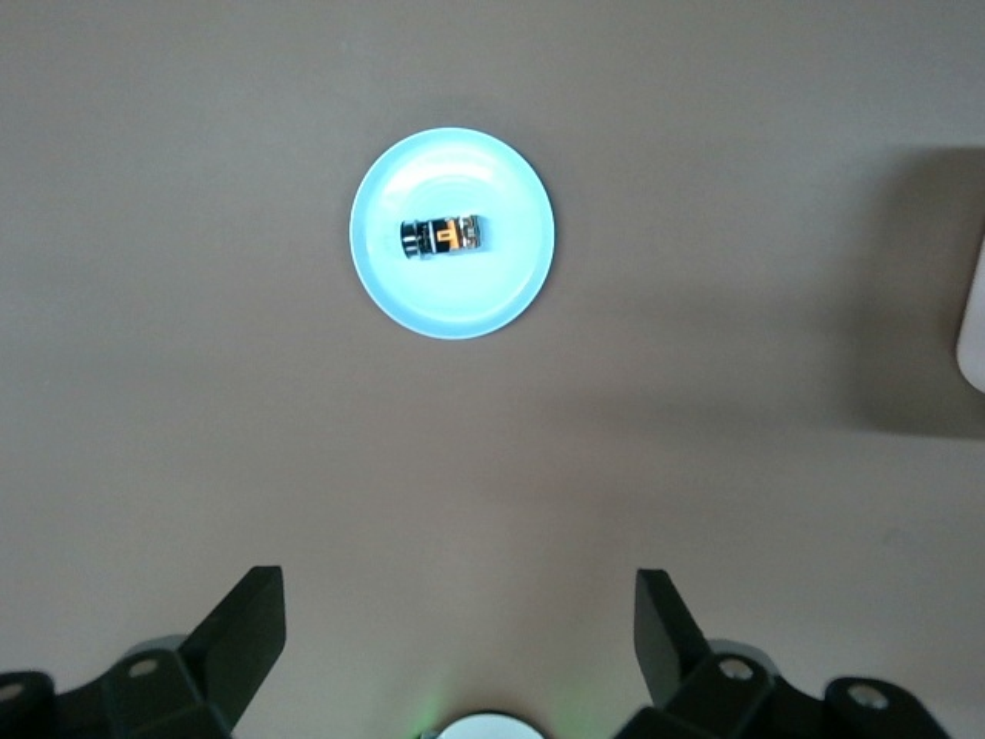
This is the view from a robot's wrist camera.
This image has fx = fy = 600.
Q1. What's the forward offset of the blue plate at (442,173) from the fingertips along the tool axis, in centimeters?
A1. 39.3 centimeters

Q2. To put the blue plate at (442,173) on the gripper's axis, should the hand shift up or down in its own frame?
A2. Up

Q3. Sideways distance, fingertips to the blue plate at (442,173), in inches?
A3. Left: 1.6 inches

